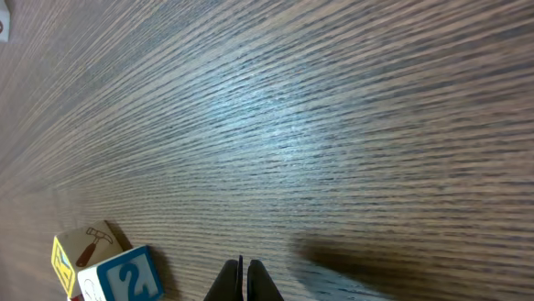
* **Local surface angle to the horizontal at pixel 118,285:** 88 degrees
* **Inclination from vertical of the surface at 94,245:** 1 degree
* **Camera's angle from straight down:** 36 degrees
